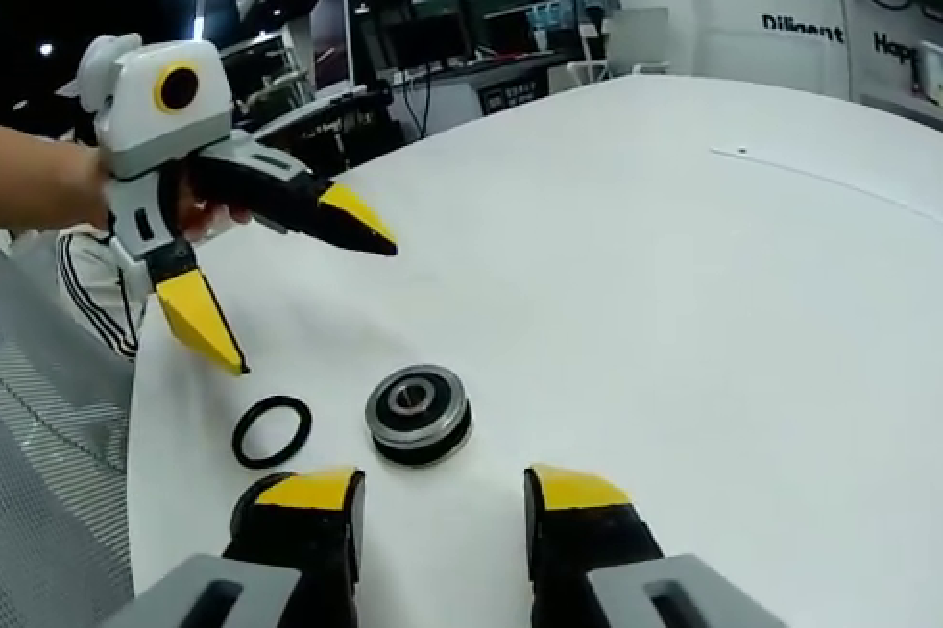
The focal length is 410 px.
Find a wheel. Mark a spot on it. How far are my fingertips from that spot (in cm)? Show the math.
Where the fingertips would meet: pixel (443, 464), depth ≈ 12.5 cm
Wheel: pixel (417, 413), depth ≈ 14.9 cm
Forward = object depth − fingertip depth = 14.9 − 12.5 = 2.4 cm
Right of the fingertips ≈ -0.9 cm
Down from the fingertips ≈ -1.0 cm
Distance = √(forward² + right² + down²) = √(2.4² + (-0.9)² + (-1.0)²) = 2.8 cm
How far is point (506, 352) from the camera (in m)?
0.19
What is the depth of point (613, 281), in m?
0.21
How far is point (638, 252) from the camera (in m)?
0.23
